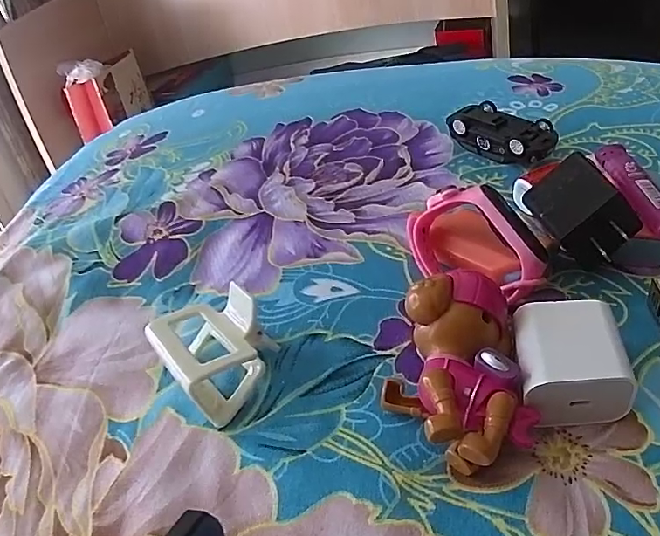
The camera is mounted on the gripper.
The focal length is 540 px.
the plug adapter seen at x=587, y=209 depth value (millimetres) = 222
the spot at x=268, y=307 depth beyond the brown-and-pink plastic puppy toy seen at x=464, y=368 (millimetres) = 87
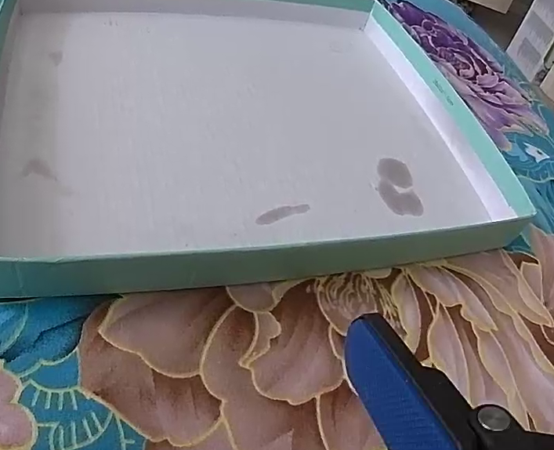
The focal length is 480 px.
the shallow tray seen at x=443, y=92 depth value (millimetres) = 321
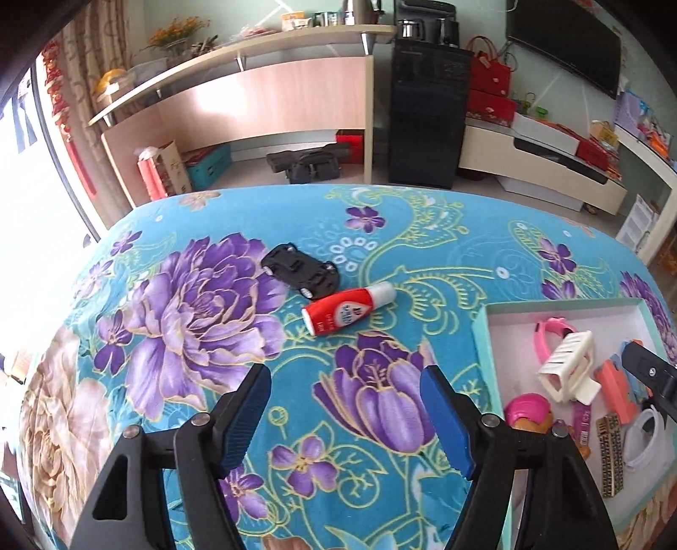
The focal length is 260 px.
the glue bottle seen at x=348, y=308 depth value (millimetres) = 193
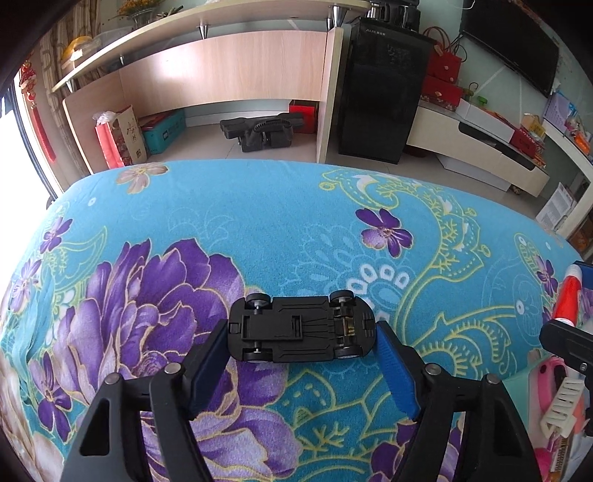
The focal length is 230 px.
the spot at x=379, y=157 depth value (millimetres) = 1015
